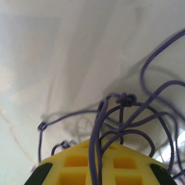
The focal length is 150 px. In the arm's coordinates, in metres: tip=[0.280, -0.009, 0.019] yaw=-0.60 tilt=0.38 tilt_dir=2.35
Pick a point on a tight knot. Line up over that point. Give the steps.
Tight knot: pixel (126, 99)
Going straight down, the gripper lands at: (104, 140)
Offset right in the picture ≈ 0.012 m
Offset up in the picture ≈ 0.031 m
Picture right, in the arm's axes = (cos(yaw), sin(yaw)) = (cos(-0.60), sin(-0.60)) = (0.825, -0.565)
Picture up, in the arm's axes = (-sin(yaw), cos(yaw)) = (0.565, 0.825)
Move = offset right × picture right + offset up × picture up = 0.012 × (0.825, -0.565) + 0.031 × (0.565, 0.825) = (0.027, 0.019) m
Goal = tip + move = (0.280, -0.009) + (0.027, 0.019) = (0.307, 0.010) m
Distance to move = √(0.027² + 0.019²) = 0.033 m
Lined up before the move (within 0.02 m)? 0.033 ≥ 0.02, so no
